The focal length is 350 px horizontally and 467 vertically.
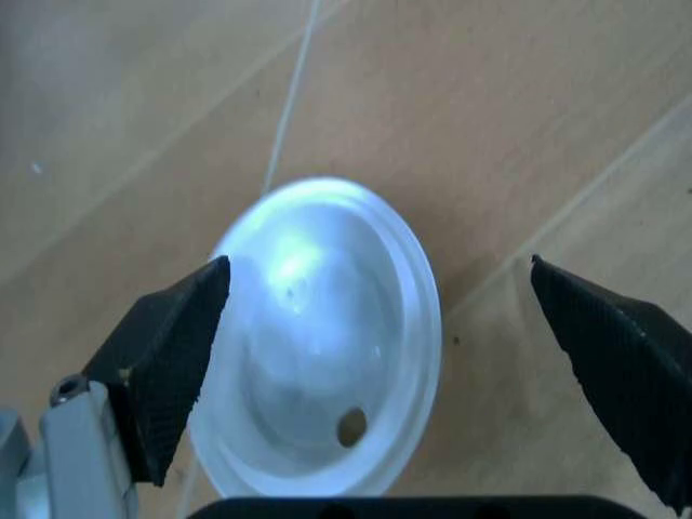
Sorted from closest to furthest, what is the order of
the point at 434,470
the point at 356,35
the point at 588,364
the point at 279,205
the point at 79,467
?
1. the point at 79,467
2. the point at 588,364
3. the point at 434,470
4. the point at 279,205
5. the point at 356,35

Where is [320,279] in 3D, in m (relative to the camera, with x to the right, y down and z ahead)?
(-0.009, 0.005, 0.153)

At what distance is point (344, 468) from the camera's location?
0.122 metres

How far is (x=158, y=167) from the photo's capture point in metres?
0.200

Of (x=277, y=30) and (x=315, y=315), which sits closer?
(x=315, y=315)

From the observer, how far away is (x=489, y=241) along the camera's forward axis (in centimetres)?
14.7

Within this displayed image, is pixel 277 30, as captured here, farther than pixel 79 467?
Yes

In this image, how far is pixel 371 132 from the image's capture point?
0.575 ft

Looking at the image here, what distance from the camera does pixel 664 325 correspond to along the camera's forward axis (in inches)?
3.06

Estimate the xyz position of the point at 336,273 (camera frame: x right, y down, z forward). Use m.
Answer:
(-0.002, 0.003, 0.153)

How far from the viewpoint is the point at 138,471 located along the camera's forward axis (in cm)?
7.4

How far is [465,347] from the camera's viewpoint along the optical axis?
139 millimetres

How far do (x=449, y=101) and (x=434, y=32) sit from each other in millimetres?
35

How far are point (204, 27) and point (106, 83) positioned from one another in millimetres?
73

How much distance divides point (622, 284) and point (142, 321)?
0.530ft

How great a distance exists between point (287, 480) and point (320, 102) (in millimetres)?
138

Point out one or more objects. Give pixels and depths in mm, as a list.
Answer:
- disc (319,346): 148 mm

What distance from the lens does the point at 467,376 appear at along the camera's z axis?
0.136m
